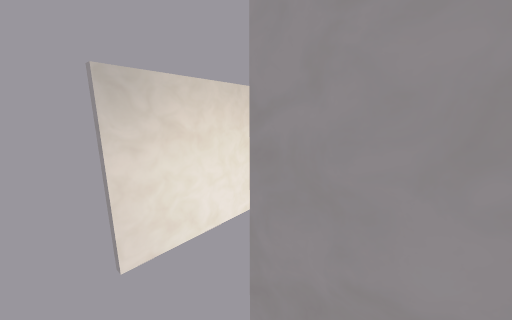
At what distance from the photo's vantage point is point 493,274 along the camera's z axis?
607mm

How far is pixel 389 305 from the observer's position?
2.620ft

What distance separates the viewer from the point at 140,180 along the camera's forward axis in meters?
2.862

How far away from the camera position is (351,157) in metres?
0.801

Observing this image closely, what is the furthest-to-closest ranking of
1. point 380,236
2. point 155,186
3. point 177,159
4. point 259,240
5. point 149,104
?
point 177,159
point 155,186
point 149,104
point 259,240
point 380,236

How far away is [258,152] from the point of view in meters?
1.082

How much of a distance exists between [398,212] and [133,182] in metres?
2.933

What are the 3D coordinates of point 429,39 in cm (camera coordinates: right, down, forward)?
(49.5, -34.4, 61.3)

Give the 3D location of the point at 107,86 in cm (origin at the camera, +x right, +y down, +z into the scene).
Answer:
(-168.5, -83.4, 243.7)

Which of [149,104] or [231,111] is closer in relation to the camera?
[149,104]

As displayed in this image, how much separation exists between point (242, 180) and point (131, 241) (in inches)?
87.06

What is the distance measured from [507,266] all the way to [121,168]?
314.5cm

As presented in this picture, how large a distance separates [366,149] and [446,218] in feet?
1.002

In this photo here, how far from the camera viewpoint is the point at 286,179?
3.283 ft

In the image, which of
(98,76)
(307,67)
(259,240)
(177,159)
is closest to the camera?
(307,67)

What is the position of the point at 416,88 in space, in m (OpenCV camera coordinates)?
(0.485, -0.216, 0.649)

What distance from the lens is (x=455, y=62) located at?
0.588m

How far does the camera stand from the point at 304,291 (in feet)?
3.404

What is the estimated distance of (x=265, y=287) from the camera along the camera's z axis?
120.6 cm

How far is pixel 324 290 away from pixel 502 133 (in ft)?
2.757

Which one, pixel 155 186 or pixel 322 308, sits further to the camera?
pixel 155 186

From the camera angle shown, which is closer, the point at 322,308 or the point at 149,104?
the point at 322,308

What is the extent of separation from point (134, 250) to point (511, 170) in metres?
3.526
